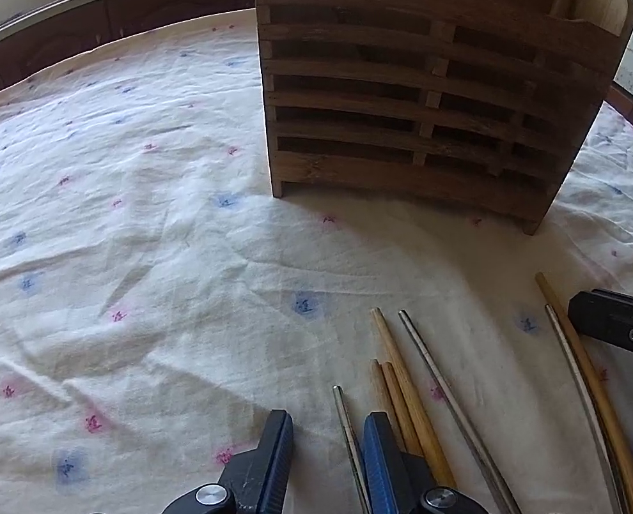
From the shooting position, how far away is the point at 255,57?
0.337 metres

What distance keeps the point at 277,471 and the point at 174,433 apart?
0.049 m

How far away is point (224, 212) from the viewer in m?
0.187

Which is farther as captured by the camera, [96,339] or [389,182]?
[389,182]

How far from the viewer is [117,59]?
33.9cm

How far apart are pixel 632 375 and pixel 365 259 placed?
13.8 cm

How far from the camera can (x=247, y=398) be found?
125 mm

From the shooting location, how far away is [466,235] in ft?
0.602

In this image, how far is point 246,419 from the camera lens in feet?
0.395

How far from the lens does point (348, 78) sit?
148 mm

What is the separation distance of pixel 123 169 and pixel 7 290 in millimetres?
97

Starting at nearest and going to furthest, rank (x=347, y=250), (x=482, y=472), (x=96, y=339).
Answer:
(x=482, y=472)
(x=96, y=339)
(x=347, y=250)

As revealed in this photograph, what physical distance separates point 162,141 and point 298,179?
106mm

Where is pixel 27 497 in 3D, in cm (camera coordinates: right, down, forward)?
(-10.5, 7.9, 9.2)

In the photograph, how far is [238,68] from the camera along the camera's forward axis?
31.8 centimetres

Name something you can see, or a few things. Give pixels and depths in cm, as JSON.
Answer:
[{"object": "chopsticks", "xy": [410, 410], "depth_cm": 12.4}]

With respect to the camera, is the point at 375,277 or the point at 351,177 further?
the point at 351,177

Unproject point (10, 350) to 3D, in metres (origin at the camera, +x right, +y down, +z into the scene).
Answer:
(-0.135, 0.034, 0.132)
